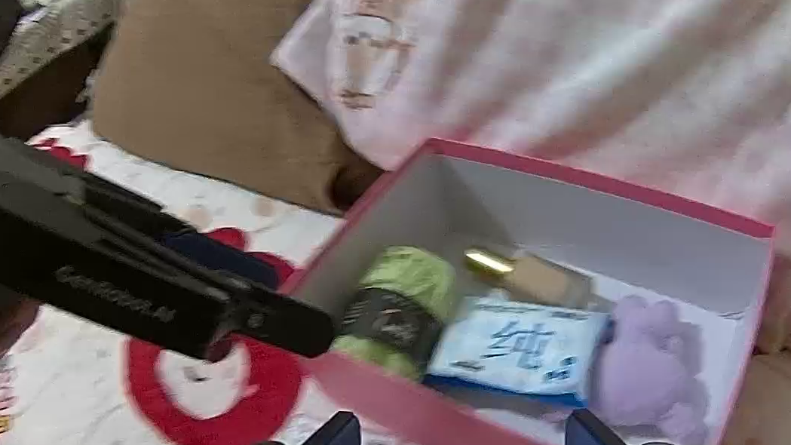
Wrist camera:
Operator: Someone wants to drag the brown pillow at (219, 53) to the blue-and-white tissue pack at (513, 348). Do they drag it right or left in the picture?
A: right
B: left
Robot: A
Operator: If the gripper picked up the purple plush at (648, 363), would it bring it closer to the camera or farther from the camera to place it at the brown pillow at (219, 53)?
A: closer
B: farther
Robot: B
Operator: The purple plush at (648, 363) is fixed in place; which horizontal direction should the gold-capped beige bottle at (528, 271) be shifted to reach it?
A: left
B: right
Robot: B
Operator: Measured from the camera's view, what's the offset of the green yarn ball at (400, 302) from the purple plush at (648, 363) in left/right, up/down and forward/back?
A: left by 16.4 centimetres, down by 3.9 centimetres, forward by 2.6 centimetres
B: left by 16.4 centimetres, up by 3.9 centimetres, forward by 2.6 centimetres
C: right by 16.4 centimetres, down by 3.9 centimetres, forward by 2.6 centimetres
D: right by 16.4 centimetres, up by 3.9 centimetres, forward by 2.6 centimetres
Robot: B
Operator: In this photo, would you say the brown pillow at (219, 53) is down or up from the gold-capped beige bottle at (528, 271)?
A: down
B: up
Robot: B
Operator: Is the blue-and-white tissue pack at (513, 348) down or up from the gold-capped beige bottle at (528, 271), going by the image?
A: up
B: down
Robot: B
